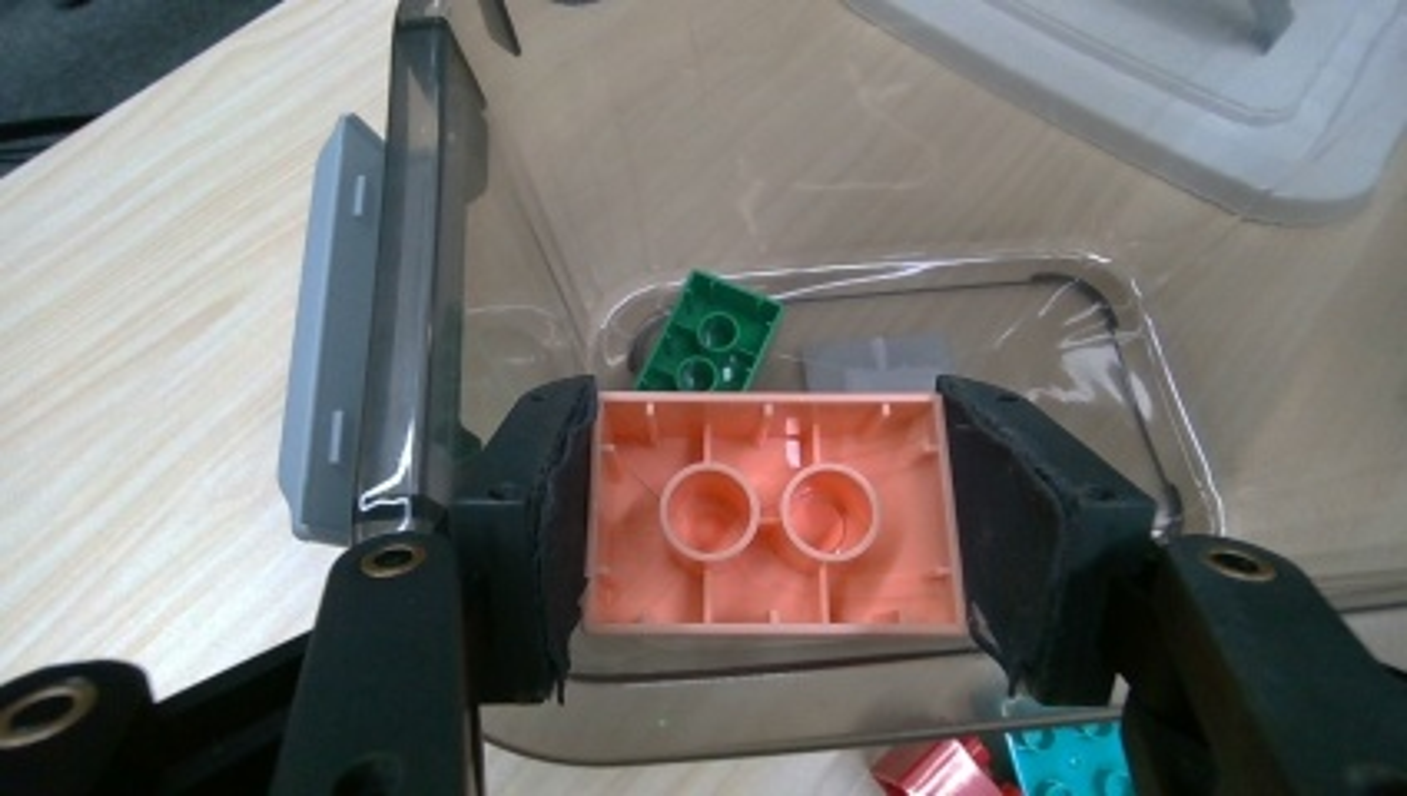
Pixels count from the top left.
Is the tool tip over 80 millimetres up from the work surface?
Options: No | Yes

Yes

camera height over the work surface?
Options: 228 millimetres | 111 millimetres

228 millimetres

